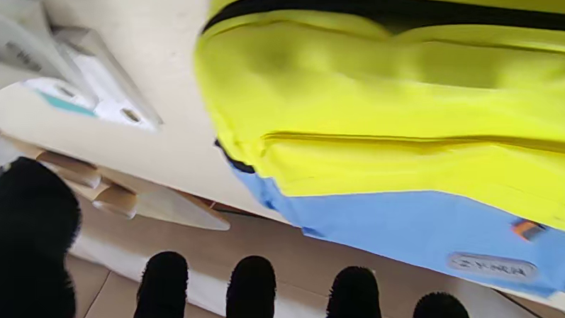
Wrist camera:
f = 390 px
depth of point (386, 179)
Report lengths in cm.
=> 26.8 cm or so.
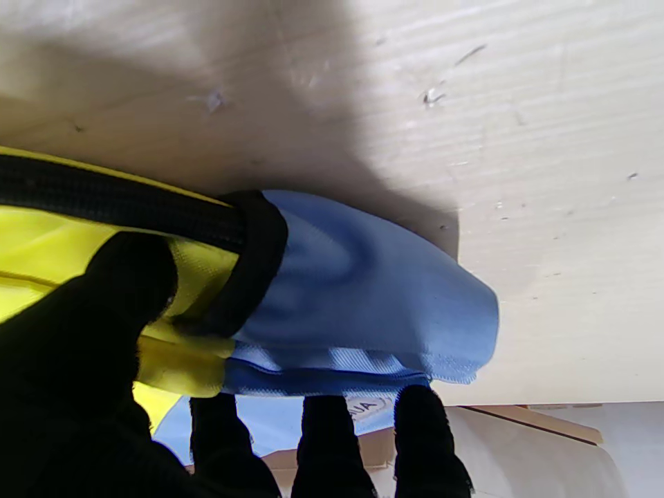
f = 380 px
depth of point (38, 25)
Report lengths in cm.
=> 6.9 cm or so.
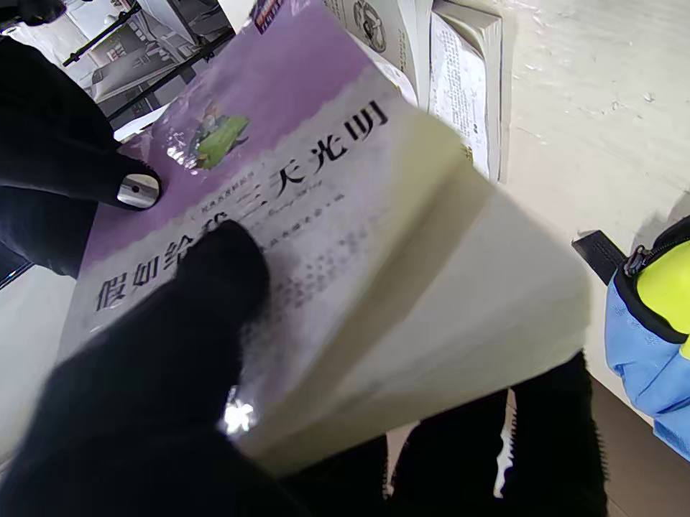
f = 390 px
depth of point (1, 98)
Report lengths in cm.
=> 16.1 cm or so.
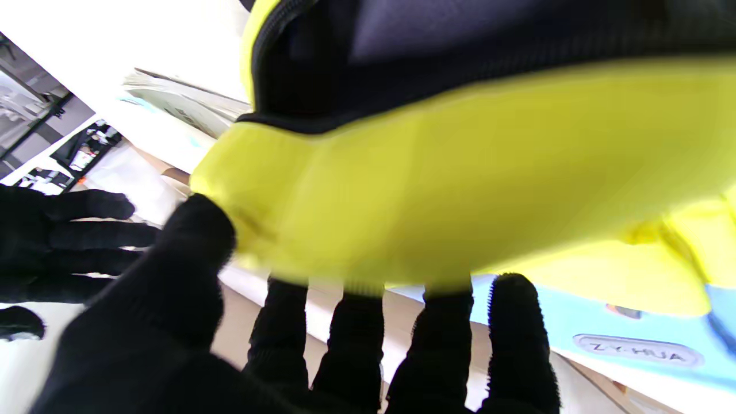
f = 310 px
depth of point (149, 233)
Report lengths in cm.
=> 27.1 cm or so.
